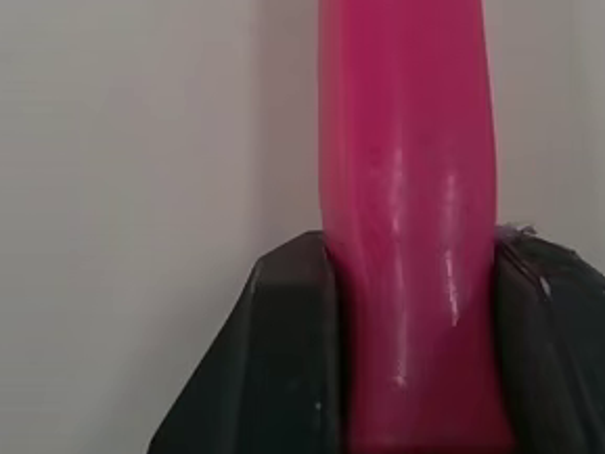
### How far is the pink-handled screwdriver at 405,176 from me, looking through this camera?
8.8 centimetres

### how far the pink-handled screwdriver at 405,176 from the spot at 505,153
2.8 centimetres

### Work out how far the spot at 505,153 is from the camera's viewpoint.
11.0 centimetres

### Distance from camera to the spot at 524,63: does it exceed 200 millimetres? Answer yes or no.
no

